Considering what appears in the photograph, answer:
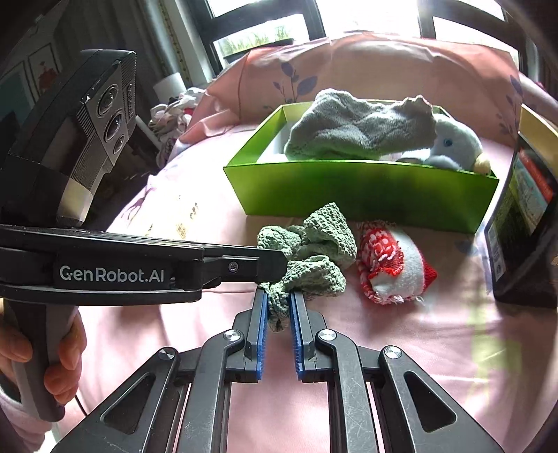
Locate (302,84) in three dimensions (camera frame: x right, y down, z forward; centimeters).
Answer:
(6.1, -37.2, 42.1)

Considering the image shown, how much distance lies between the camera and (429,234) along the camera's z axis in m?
0.172

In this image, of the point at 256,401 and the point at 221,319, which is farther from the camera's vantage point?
the point at 221,319

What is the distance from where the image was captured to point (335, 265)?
0.438ft

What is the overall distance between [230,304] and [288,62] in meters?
0.547

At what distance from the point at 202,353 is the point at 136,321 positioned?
0.601 feet

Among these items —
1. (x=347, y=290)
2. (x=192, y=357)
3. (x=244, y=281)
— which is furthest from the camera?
(x=347, y=290)

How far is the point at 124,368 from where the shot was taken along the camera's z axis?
0.148m

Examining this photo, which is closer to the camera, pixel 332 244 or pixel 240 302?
pixel 332 244

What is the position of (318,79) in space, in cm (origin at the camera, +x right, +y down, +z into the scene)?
(9.7, -37.4, 39.7)

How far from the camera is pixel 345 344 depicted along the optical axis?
0.233 ft

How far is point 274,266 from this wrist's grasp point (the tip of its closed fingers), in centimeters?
2.3

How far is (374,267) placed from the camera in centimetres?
14.2

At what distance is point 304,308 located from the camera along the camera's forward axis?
98mm

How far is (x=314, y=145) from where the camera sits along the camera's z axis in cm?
17.4

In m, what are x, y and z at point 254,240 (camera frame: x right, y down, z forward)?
(-0.024, 0.002, 0.227)

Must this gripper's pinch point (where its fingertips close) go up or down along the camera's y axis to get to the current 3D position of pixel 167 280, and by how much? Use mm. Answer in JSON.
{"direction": "up", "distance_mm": 22}

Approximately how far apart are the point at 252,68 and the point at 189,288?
0.609 m

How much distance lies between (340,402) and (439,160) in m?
0.175

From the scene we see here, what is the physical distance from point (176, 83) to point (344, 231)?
117.2 cm

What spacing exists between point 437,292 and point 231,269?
15.8cm

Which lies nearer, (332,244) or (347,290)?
(332,244)

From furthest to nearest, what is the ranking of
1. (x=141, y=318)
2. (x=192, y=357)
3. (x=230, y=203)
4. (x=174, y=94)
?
(x=174, y=94) → (x=230, y=203) → (x=141, y=318) → (x=192, y=357)

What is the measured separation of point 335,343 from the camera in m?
0.072

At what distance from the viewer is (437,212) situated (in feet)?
0.517

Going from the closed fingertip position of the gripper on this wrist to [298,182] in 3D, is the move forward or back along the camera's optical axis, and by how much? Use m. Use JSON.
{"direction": "forward", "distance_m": 0.062}

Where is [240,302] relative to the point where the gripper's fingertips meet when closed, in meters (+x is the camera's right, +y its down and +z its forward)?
(-0.034, 0.019, 0.051)
